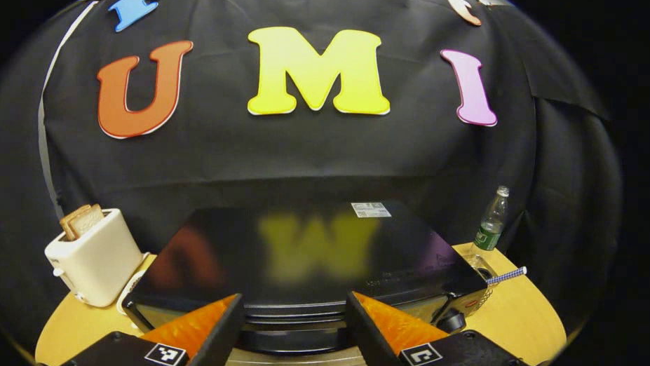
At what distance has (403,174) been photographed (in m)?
0.550

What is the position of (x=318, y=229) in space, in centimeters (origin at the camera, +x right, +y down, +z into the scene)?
(-0.6, 5.6, 23.3)

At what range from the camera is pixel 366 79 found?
0.485 meters

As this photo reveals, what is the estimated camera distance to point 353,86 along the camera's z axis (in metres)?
0.485

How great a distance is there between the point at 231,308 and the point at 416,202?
1.812 ft

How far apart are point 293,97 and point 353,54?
20.4 centimetres

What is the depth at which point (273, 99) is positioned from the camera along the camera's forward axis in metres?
0.462

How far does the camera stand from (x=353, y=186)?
539 mm

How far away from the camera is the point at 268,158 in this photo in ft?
1.598

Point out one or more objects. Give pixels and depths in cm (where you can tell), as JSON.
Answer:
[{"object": "electric oven", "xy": [301, 267], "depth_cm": 17.0}, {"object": "white toaster", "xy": [95, 263]}, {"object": "wooden table", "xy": [526, 316]}, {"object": "wire basket", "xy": [486, 294]}, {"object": "plastic bottle", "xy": [493, 219]}]

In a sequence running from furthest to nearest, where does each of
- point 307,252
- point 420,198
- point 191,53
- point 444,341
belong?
point 420,198 > point 191,53 > point 307,252 > point 444,341

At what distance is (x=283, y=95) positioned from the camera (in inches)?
18.28

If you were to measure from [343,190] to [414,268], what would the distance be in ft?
1.219

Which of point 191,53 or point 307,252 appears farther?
point 191,53

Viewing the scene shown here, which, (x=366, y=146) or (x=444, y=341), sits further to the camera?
(x=366, y=146)

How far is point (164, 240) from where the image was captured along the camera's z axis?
46.5cm

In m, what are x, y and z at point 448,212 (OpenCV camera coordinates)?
(0.362, 0.086, 0.578)

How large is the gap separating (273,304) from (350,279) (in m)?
0.063
